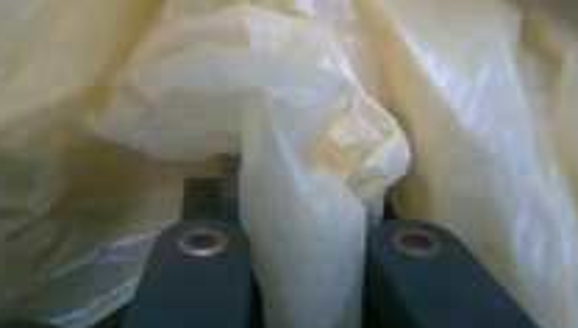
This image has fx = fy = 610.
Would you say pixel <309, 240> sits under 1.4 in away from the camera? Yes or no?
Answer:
No
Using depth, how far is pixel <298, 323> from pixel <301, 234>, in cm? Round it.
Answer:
1 cm
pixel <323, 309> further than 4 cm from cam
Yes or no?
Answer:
Yes
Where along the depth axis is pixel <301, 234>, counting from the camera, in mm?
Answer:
80 mm
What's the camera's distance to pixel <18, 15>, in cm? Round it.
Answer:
15 cm
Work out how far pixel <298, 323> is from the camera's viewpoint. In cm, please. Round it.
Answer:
8 cm
